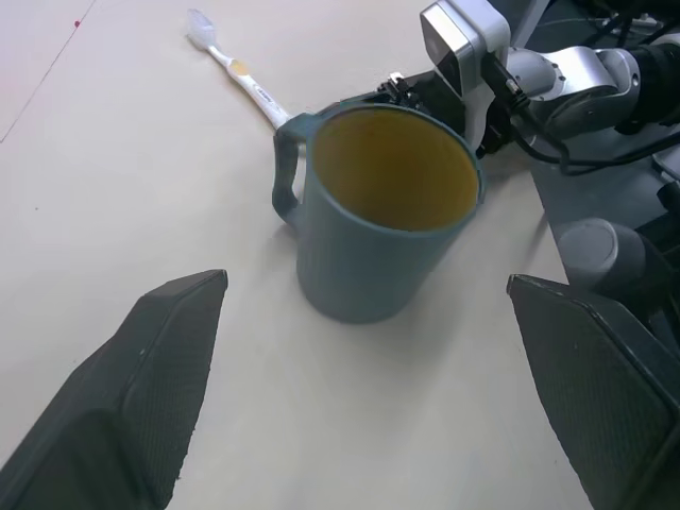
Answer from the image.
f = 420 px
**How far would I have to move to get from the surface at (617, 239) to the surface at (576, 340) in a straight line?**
Approx. 15.0 inches.

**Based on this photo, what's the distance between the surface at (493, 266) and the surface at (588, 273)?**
Approx. 6.2 inches.

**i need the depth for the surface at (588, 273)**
Approx. 15.2 inches.

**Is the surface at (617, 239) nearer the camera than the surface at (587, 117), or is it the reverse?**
The surface at (587, 117).

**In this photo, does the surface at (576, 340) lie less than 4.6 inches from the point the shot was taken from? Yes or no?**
Yes.

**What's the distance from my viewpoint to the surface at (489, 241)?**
Approx. 11.9 inches.

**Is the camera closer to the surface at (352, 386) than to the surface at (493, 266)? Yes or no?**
Yes.

